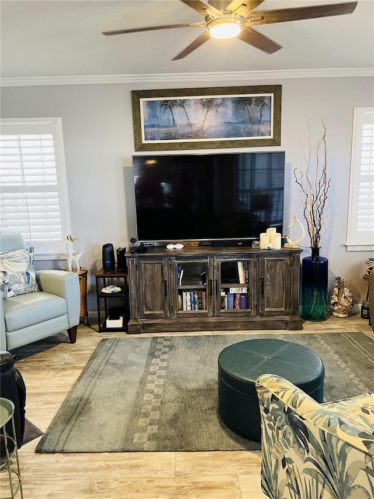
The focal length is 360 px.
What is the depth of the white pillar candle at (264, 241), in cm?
370.3
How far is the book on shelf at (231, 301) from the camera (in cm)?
379.3
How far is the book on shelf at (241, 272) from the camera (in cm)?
375.0
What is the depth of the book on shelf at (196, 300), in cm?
379.9
